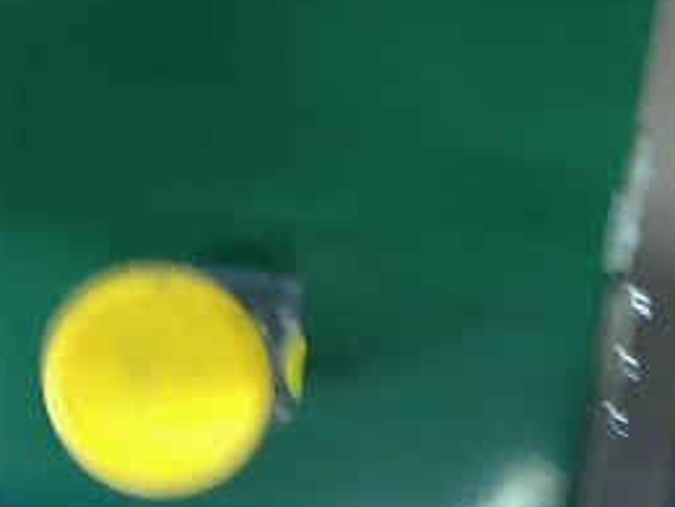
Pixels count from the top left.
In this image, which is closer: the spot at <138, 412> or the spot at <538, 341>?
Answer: The spot at <138, 412>
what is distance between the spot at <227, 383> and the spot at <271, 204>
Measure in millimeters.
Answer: 89 mm
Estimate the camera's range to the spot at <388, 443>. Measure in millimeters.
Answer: 274 mm
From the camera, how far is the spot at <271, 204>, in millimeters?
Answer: 272 mm
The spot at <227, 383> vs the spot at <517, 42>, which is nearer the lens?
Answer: The spot at <227, 383>
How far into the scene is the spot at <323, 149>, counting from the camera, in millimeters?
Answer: 269 mm
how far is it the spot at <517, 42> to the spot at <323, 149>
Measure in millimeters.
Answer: 48 mm
